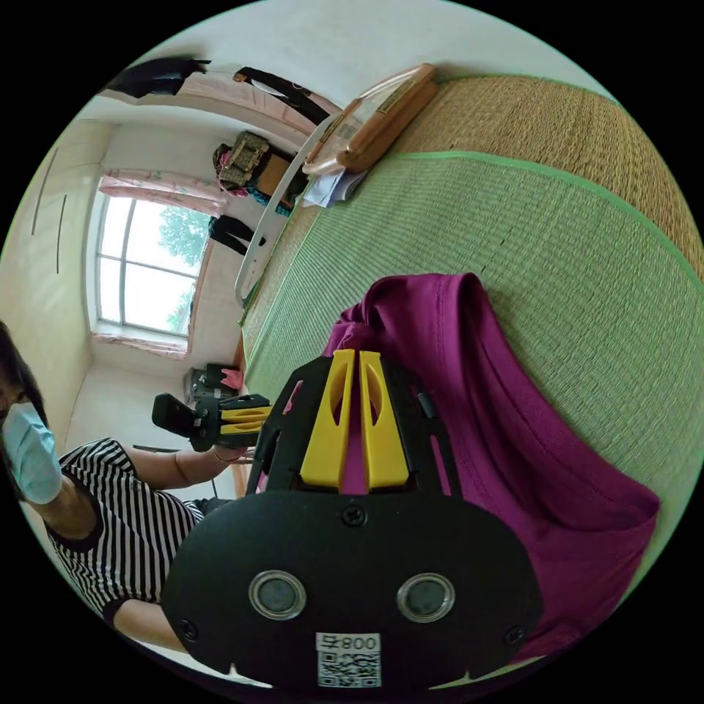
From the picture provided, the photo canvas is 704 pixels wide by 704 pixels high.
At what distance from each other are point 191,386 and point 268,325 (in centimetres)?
442.4

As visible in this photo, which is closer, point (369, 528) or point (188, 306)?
point (369, 528)

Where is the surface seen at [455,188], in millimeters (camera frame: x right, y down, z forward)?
(162, -258, 229)

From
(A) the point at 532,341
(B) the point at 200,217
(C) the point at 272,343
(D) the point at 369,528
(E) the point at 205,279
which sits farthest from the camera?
(E) the point at 205,279

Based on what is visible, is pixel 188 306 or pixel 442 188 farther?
pixel 188 306

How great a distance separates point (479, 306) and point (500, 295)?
37 millimetres

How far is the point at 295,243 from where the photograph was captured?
719 millimetres

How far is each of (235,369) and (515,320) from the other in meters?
5.123

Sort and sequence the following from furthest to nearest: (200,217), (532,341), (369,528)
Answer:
1. (200,217)
2. (532,341)
3. (369,528)

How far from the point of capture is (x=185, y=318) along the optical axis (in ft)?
11.258

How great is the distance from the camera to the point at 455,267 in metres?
0.231

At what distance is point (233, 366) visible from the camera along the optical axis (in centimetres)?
439.1

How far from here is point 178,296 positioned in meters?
3.101

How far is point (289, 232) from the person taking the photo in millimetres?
819

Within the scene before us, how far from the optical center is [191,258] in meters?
2.793

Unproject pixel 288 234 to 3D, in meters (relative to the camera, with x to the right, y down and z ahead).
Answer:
(-0.277, -0.557, 0.816)

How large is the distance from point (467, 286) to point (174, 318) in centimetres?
493.6

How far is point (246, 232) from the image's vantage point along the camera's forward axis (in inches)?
112.37

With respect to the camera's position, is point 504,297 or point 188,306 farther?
point 188,306

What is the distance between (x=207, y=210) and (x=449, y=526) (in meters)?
3.812

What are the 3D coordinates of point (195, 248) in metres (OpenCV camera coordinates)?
(-2.705, -1.911, 2.712)

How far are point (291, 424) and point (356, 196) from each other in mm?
571

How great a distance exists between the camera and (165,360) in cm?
349.7
